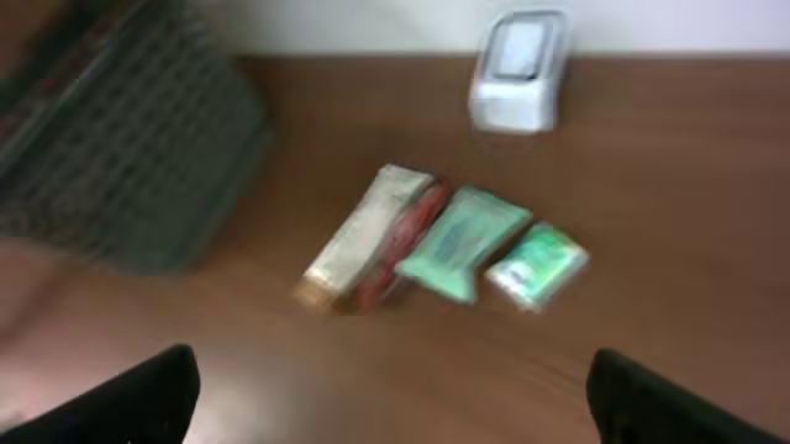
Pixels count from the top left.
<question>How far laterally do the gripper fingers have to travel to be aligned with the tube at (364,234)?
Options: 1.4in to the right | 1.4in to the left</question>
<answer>1.4in to the left</answer>
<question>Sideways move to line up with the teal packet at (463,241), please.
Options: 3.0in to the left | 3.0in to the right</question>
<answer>3.0in to the right</answer>
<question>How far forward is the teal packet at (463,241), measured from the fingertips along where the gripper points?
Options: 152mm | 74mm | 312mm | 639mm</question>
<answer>312mm</answer>
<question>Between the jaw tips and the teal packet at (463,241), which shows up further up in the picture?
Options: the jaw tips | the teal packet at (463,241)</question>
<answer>the teal packet at (463,241)</answer>
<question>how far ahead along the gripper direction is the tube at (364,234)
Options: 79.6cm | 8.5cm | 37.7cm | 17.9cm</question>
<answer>37.7cm</answer>
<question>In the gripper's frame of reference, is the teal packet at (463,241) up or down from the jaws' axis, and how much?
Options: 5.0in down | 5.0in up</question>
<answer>5.0in down</answer>
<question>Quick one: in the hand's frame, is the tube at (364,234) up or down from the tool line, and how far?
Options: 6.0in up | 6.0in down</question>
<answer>6.0in down</answer>
